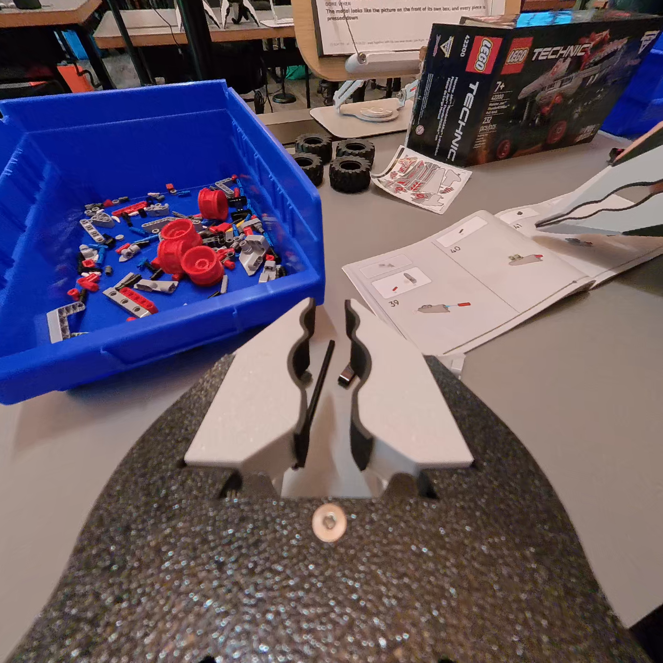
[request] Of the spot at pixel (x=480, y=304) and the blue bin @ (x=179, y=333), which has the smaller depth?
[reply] The blue bin @ (x=179, y=333), by the look of it.
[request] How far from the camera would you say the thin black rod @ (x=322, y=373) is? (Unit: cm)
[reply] Its depth is about 20.3 cm.
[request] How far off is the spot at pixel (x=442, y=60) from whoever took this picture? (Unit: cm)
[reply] The camera is 34.4 cm from the spot at pixel (x=442, y=60).
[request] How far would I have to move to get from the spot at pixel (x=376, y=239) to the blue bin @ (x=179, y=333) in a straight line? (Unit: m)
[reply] About 0.221 m.
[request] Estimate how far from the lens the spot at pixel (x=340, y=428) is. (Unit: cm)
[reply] About 18.3 cm.
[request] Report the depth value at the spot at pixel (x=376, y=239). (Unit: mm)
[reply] Somewhere near 307 mm.
